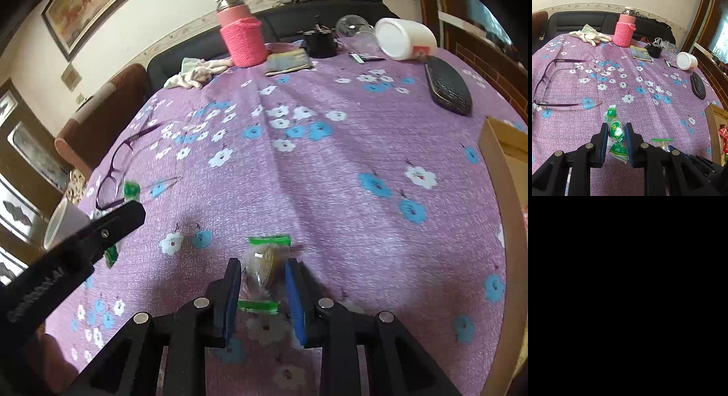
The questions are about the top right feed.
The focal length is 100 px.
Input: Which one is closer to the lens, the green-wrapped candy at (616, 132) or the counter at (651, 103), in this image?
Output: the green-wrapped candy
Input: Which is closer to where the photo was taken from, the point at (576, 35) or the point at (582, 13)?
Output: the point at (576, 35)
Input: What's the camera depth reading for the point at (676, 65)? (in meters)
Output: about 0.442 m
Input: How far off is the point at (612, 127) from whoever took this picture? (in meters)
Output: about 0.115 m
